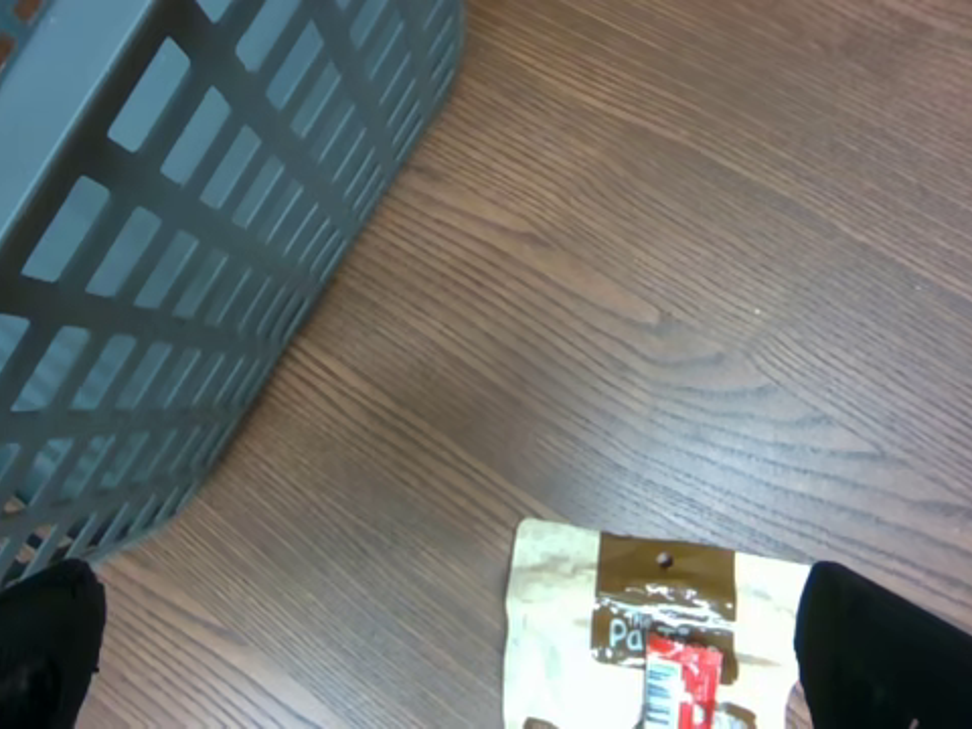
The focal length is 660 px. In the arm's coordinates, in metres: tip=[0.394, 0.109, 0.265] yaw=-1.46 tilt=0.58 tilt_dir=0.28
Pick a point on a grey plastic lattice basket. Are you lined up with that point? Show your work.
Grey plastic lattice basket: pixel (96, 171)
Spot straight below the gripper: (494, 481)
Offset right in the picture ≈ -0.079 m
Offset up in the picture ≈ 0.080 m
Picture right, in the arm's axes = (cos(yaw), sin(yaw)) = (cos(-1.46), sin(-1.46)) = (0.111, -0.994)
Picture up, in the arm's axes = (-sin(yaw), cos(yaw)) = (0.994, 0.111)
Move = offset right * picture right + offset up * picture up = -0.079 * (0.111, -0.994) + 0.080 * (0.994, 0.111) = (0.071, 0.087) m
Goal = tip + move = (0.394, 0.109) + (0.071, 0.087) = (0.465, 0.196) m
Distance to move = sqrt(0.071^2 + 0.087^2) = 0.112 m
Lined up (within 0.02 m)? 0.112 >= 0.02, so no
